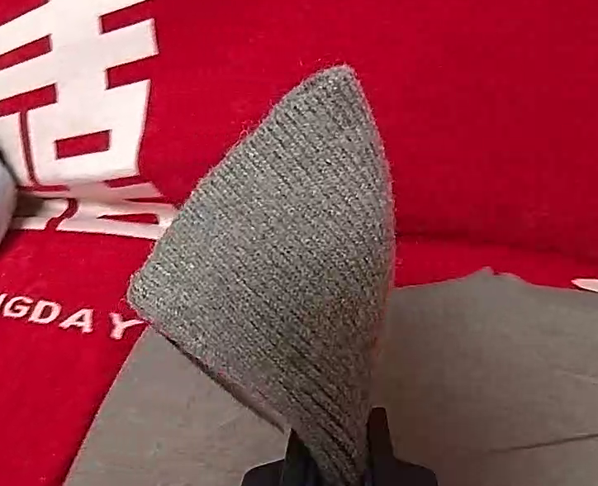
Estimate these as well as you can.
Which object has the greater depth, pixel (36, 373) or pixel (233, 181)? Pixel (36, 373) sits farther back.
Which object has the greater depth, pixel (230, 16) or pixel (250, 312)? Pixel (230, 16) sits farther back.
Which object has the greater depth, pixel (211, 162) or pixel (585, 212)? Pixel (211, 162) sits farther back.
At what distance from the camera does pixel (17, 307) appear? It's roughly 42.1 cm from the lens.
